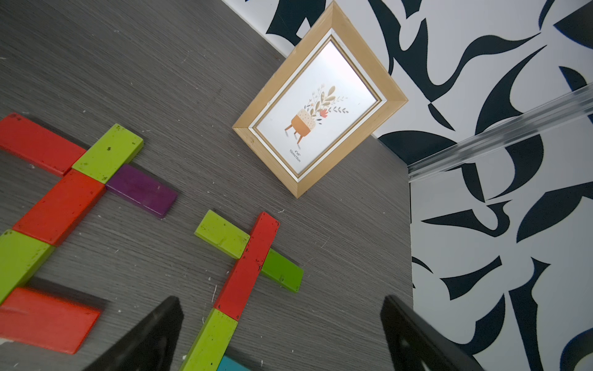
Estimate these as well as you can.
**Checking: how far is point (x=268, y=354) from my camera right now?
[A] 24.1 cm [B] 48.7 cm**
A

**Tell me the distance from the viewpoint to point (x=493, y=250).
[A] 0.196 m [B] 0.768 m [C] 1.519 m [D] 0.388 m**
D

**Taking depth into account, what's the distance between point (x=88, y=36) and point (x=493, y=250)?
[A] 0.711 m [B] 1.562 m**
A

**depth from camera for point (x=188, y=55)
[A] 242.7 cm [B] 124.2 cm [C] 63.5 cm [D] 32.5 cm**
D

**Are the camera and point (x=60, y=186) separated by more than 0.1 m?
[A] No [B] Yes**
B

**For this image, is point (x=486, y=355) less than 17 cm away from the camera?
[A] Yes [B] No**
B

